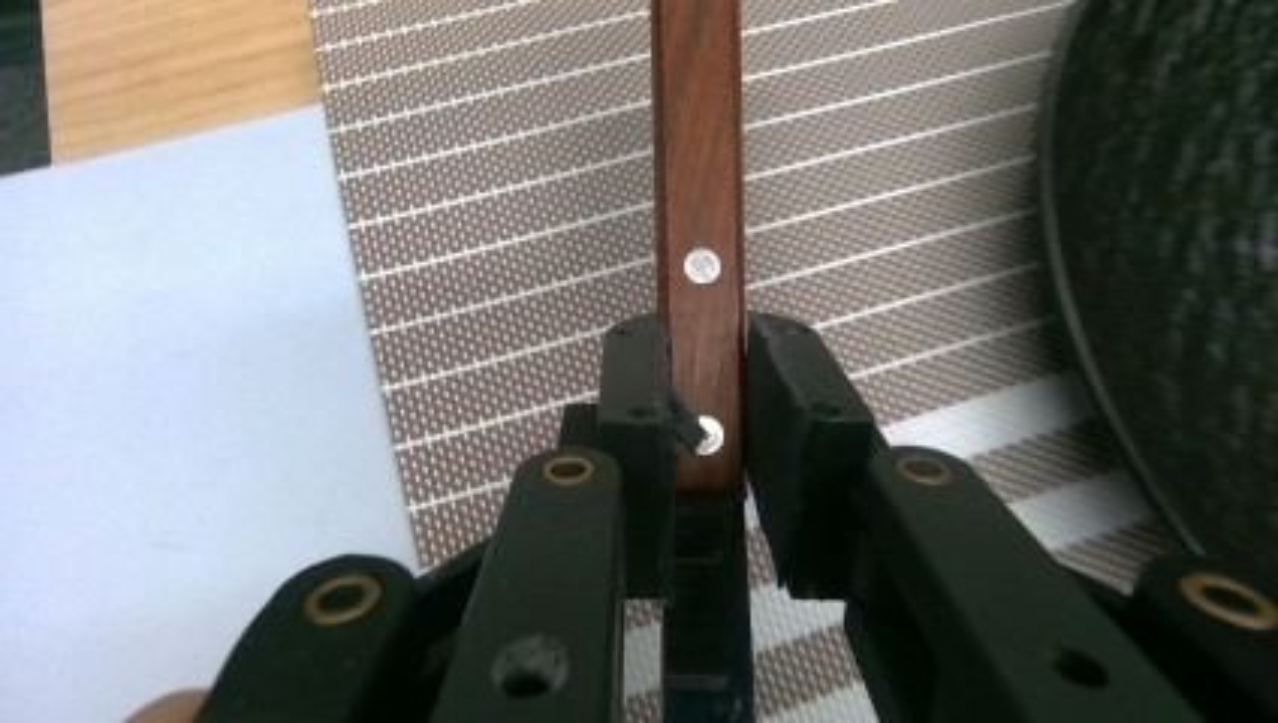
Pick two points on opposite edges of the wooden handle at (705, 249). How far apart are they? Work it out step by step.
Real size ≈ 1.2 cm
Opposite edges: (658, 250), (742, 249)
Apparent size = √((742 − 658)² + (250 − 249)²) = 84 px
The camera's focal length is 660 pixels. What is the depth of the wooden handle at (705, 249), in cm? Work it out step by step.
Depth = focal length × real size / apparent size = 660 × 1.2 / 84 = 9.4 cm
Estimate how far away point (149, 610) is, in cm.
12.8
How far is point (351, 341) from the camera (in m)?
0.140
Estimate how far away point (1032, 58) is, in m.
0.160
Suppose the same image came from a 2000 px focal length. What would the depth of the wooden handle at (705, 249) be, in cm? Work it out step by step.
Depth = focal length × real size / apparent size = 2000 × 1.2 / 84 = 28.6 cm
